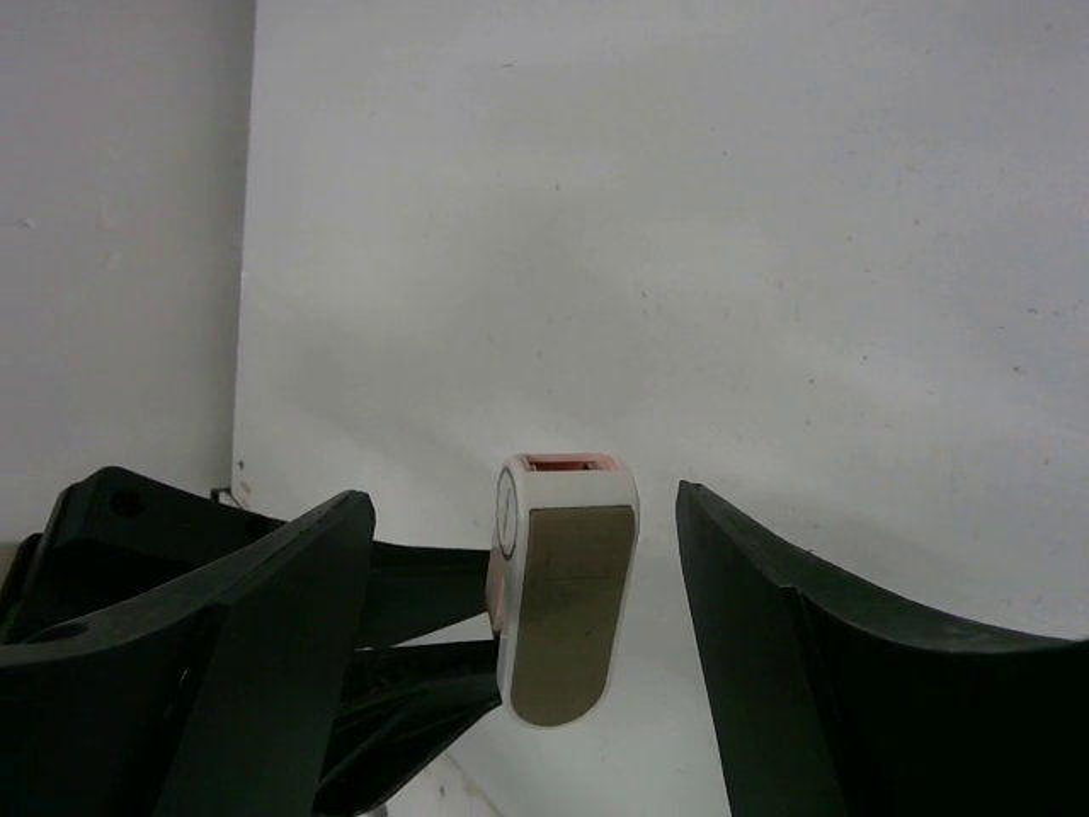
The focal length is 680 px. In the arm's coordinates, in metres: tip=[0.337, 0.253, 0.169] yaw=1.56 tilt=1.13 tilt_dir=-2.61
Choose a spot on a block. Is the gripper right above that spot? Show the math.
Block: at (565, 596)
Where the gripper would land: (524, 500)
Error right in the picture ≈ 0.007 m
Error up in the picture ≈ -0.021 m
Picture right, in the arm's axes = (cos(yaw), sin(yaw)) = (cos(1.56), sin(1.56)) = (0.011, 1.000)
Picture up, in the arm's axes = (-sin(yaw), cos(yaw)) = (-1.000, 0.011)
Move = error right * picture right + error up * picture up = 0.007 * (0.011, 1.000) + (-0.021) * (-1.000, 0.011) = (0.021, 0.007) m
Target = tip + move = (0.337, 0.253) + (0.021, 0.007) = (0.358, 0.260) m
Distance to move = sqrt(0.021^2 + 0.007^2) = 0.022 m
Lined up (within 0.02 m)? 0.022 >= 0.02, so no
